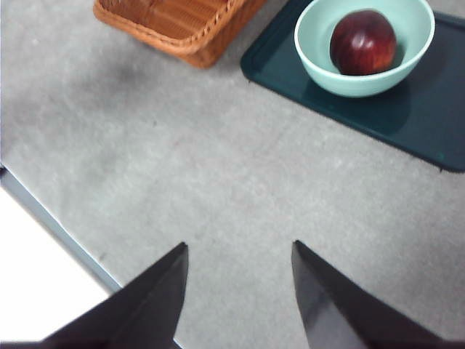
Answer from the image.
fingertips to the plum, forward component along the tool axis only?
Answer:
0.217 m
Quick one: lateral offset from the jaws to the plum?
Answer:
right: 0.112 m
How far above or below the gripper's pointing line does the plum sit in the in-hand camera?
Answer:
up: 0.076 m
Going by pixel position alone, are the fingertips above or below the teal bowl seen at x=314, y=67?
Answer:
below
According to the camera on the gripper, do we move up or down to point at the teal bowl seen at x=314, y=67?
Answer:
up
